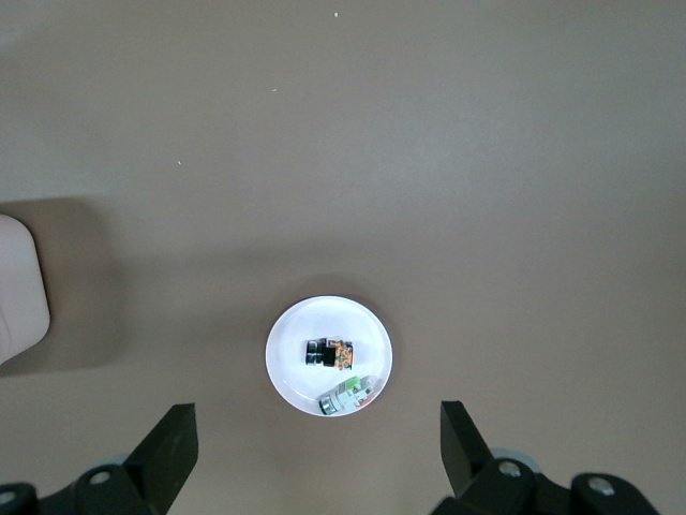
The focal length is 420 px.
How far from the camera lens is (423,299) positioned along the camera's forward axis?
23.84 inches

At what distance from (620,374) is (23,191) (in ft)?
3.01

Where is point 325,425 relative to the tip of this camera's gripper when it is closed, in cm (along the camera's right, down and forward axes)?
(-2.0, 19.6, 47.4)

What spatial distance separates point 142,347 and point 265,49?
466mm

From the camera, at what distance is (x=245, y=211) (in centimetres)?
59.2

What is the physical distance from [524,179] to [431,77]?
19.1 centimetres

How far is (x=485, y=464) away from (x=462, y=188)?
51.0 centimetres

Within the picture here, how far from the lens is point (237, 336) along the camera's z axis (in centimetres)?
61.9

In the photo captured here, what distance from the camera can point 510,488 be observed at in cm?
9.7

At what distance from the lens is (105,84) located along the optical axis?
0.57m

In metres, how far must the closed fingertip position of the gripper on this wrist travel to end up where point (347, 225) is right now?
0.44

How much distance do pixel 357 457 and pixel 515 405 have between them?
25.5 cm

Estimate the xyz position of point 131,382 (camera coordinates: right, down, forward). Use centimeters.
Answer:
(-32.9, 18.9, 63.3)

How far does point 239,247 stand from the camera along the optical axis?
599 millimetres

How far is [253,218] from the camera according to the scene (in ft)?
1.95

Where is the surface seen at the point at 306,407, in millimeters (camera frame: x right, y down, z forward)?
(-59, 221, 618)

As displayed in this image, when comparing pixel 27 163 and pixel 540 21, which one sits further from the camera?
pixel 27 163

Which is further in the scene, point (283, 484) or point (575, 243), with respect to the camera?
point (283, 484)

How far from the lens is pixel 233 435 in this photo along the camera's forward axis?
64.3 cm

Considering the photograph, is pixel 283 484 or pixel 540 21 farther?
pixel 283 484

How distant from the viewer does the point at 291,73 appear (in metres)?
0.56

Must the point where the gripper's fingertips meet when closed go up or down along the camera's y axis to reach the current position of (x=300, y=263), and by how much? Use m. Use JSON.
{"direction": "up", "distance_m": 0.054}

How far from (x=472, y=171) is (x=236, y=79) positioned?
0.35m

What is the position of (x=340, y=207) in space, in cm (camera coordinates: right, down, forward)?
(-0.7, -7.3, 58.8)

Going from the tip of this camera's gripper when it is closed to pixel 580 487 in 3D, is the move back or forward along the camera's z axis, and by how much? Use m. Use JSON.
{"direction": "back", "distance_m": 0.068}
